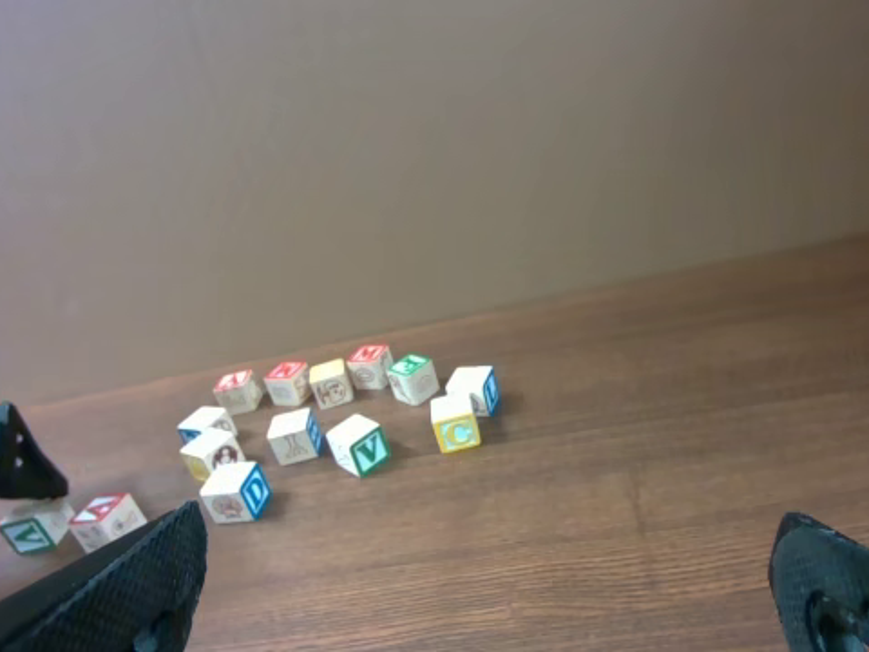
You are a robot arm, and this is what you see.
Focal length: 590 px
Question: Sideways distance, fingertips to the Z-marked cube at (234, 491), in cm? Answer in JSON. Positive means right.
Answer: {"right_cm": -17}

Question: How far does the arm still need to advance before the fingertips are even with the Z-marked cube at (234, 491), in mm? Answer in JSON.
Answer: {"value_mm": 239}

